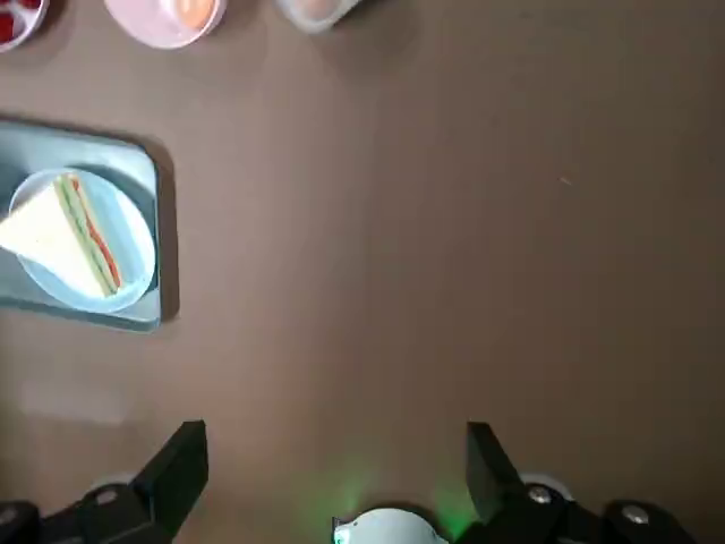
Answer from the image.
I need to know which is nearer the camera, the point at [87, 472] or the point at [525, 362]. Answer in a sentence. The point at [525, 362] is closer to the camera.
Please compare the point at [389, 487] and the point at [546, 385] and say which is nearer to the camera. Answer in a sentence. The point at [546, 385] is closer to the camera.
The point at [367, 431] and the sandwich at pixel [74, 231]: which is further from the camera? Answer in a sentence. The point at [367, 431] is deeper.
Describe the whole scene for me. A brown tabletop is seen from above, mostly bare on the right. At the left a sandwich wedge sits on a light blue plate on a grey-blue tray, and a few containers are cut off by the top edge. Black gripper parts and a white rounded piece with a green glow show along the bottom.
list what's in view A sandwich wedge, a light blue plate, a grey-blue tray, a few partly visible containers, black gripper parts and a white rounded piece on a brown surface.
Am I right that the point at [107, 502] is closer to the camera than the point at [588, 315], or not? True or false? true
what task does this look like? Probably food serving or tray setting
